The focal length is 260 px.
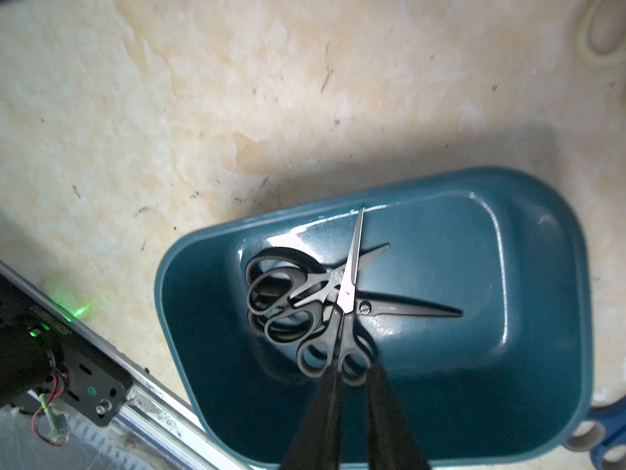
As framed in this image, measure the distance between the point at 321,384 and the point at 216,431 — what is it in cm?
14.5

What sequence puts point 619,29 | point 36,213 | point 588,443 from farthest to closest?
point 36,213 > point 588,443 > point 619,29

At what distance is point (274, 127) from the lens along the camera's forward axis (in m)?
0.198

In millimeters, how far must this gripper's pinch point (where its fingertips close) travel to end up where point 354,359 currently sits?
137

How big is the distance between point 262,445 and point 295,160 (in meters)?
0.194

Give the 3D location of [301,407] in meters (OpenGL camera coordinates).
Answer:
(-0.008, -0.134, -0.222)

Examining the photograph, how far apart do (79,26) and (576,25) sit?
0.342 metres

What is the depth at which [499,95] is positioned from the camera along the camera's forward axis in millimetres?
158

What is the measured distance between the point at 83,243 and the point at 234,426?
0.688ft

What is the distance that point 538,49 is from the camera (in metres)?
0.147

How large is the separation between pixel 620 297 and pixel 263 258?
0.264m

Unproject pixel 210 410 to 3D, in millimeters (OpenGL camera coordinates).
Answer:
(-69, -112, -189)

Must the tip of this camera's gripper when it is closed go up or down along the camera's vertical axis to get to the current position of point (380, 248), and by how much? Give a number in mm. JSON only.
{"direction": "up", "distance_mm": 40}

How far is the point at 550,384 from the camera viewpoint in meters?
0.143

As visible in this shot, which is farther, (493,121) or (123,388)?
(123,388)

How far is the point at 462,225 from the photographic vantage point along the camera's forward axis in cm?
17.9

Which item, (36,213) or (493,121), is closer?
(493,121)

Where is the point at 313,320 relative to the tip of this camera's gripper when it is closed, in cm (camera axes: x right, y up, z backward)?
(-0.9, -1.4, -11.7)

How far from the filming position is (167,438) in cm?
30.4

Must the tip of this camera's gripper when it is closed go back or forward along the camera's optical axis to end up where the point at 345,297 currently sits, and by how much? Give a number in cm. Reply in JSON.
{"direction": "forward", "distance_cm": 11.2}

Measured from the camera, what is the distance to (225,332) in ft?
0.718

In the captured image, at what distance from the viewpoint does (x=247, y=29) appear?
0.612 ft

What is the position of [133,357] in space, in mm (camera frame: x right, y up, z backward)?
(-181, -116, -290)

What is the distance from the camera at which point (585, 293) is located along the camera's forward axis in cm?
11.4

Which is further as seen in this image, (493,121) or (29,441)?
(29,441)

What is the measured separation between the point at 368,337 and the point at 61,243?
0.298m

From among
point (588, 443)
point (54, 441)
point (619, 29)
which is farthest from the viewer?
point (54, 441)
